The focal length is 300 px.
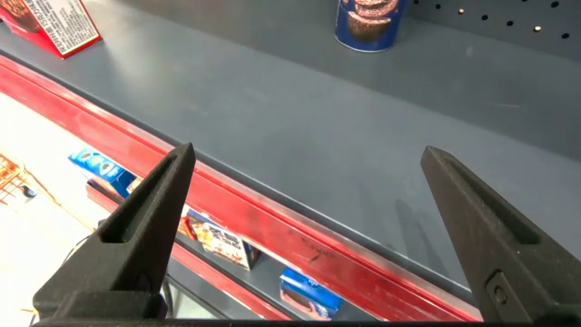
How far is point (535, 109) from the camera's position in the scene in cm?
25.3

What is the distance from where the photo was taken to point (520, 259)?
0.07 meters

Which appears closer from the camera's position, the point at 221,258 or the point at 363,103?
the point at 363,103

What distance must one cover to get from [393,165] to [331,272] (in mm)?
88

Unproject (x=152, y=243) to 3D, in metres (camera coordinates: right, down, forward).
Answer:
(-0.038, 0.022, 0.082)

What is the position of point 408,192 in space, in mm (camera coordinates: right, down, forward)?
(82, 20, 204)

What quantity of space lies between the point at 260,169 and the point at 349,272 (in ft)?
0.30

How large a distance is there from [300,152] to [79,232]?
52.97 inches

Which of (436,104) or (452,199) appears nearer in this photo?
(452,199)

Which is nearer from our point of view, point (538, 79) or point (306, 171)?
point (306, 171)

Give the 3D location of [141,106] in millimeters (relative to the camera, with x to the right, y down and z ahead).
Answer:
(-128, -49, 254)

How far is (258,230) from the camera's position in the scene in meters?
0.21

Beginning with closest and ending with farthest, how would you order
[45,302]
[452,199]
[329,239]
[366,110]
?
[45,302]
[452,199]
[329,239]
[366,110]

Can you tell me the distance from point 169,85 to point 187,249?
0.42m

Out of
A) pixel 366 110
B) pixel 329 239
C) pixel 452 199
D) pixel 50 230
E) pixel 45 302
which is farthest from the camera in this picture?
pixel 50 230

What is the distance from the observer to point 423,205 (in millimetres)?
198

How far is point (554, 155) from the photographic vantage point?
0.22 metres

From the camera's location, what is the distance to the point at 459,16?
335 mm

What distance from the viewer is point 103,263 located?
68 mm

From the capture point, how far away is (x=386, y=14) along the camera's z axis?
11.17 inches

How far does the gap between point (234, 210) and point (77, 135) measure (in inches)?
7.37

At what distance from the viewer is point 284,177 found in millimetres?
212
